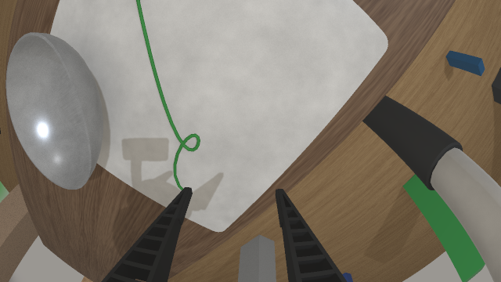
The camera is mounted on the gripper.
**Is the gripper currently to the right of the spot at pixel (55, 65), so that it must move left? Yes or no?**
Yes.

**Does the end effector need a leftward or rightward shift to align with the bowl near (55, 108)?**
The bowl near (55, 108)? left.

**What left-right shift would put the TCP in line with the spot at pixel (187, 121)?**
That's 2 in left.

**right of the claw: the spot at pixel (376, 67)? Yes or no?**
Yes.

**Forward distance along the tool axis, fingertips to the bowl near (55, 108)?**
4 in in the pointing direction.

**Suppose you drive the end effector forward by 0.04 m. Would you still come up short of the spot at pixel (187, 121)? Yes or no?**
Yes.

